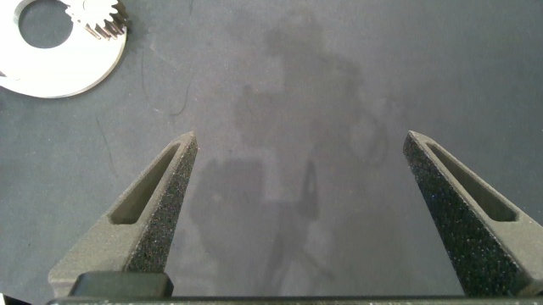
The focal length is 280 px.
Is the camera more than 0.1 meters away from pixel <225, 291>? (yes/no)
yes
